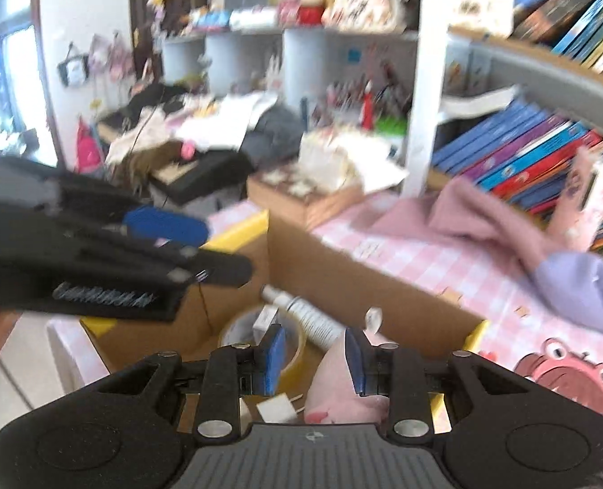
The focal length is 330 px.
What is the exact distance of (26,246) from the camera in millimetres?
80

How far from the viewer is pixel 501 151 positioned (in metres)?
0.51

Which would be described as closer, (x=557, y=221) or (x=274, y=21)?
(x=557, y=221)

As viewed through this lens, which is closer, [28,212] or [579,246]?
[28,212]

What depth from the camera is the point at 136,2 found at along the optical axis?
1.69 m

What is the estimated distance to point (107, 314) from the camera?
0.10 m

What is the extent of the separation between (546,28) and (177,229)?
593 mm

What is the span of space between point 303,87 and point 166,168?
42.2cm

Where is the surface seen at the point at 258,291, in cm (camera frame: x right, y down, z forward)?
(-5.0, 5.5, 38.8)

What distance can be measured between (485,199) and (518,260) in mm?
107

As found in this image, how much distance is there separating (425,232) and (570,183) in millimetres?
256

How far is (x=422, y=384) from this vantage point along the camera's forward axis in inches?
2.76

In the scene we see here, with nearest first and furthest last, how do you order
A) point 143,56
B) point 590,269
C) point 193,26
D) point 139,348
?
point 139,348, point 590,269, point 193,26, point 143,56

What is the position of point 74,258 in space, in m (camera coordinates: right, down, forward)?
(-0.072, 0.004, 0.089)

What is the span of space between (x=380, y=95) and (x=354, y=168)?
40.4cm

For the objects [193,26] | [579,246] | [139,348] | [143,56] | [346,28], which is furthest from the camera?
[143,56]

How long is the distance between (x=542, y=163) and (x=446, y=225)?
0.23 metres

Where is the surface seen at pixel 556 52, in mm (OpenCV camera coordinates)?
(406, -316, 352)

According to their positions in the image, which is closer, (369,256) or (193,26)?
(369,256)

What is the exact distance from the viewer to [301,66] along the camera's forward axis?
0.80m

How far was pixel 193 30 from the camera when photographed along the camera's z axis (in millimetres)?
933

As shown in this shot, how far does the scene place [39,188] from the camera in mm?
126

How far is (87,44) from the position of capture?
1.71 metres
